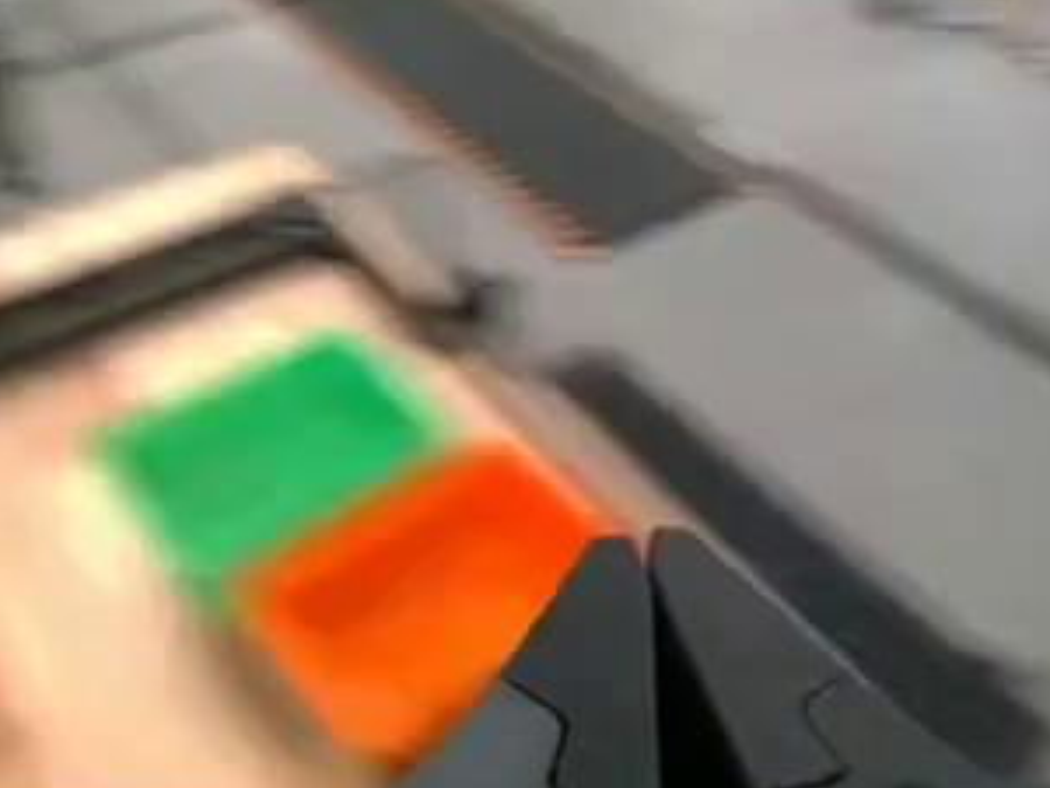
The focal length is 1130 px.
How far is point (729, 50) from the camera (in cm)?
309.2
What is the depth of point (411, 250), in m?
0.871
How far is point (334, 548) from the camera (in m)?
0.541
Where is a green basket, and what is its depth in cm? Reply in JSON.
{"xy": [239, 467], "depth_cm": 62.3}
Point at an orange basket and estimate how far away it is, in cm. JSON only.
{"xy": [404, 597], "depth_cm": 58.0}
